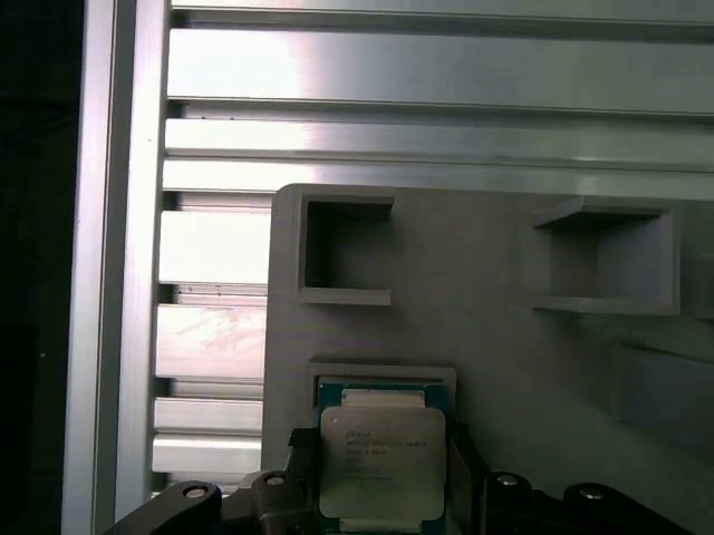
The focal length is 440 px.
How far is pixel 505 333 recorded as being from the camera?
180 mm

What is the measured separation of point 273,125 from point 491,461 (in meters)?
0.168

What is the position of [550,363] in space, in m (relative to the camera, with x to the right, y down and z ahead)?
(0.080, 0.038, 0.180)

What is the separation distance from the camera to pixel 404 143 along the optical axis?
7.51 inches

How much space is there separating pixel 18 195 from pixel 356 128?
117.1 centimetres

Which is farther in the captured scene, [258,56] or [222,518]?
[258,56]

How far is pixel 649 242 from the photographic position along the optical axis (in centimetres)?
14.9

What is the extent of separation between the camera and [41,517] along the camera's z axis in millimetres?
1015

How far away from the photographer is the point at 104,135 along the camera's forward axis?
189 mm

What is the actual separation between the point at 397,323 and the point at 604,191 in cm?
10.7

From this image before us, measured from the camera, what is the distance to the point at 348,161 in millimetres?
191

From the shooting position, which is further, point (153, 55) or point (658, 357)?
point (153, 55)

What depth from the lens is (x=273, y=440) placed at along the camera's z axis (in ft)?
0.585

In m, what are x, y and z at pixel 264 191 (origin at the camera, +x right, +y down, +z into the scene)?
(-0.039, -0.035, 0.190)

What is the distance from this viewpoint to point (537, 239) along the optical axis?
181 millimetres

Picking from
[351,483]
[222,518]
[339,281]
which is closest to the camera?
[222,518]

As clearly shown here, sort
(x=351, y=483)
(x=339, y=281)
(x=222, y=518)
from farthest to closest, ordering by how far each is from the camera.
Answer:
(x=339, y=281), (x=351, y=483), (x=222, y=518)

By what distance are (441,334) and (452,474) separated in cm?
5.6

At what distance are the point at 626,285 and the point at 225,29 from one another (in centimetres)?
19.5

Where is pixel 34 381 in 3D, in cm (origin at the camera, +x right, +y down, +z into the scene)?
(-74.6, 25.5, 101.8)

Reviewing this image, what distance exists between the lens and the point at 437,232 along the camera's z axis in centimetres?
18.2

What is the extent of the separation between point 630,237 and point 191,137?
180 mm
